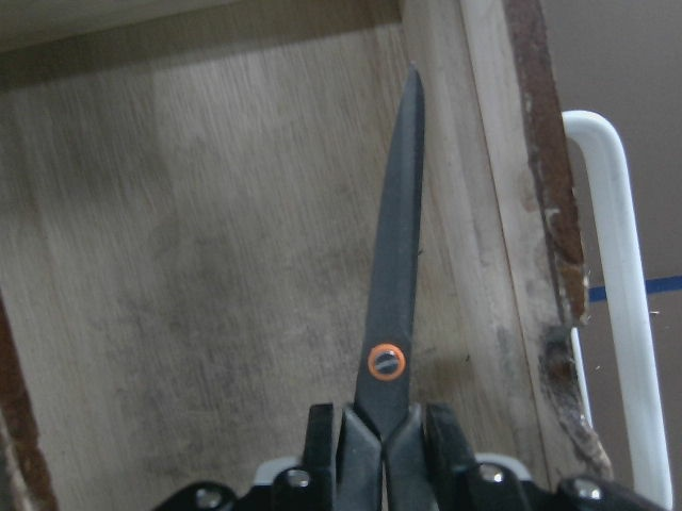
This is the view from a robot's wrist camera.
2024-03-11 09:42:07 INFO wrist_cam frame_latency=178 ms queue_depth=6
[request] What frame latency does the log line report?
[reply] The log line reports a frame latency of 178 ms.
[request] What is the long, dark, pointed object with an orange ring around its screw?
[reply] It is a pair of closed scissors.
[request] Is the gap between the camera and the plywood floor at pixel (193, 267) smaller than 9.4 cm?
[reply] No.
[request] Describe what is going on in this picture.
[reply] A pair of closed scissors with dark blades points away from the camera, with its lower end between black gripper parts. Below it is a shallow wooden box or drawer with worn, brown-topped edges. To the right, outside the box, are a curved white bar and a plain greyish surface with a blue line.
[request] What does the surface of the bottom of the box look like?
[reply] It has a fine, streaky wood grain with darker grey smudges on it.
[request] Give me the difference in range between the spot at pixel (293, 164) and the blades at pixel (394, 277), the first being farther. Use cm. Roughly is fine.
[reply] 6 cm.
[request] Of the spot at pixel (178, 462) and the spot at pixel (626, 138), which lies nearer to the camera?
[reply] The spot at pixel (178, 462).
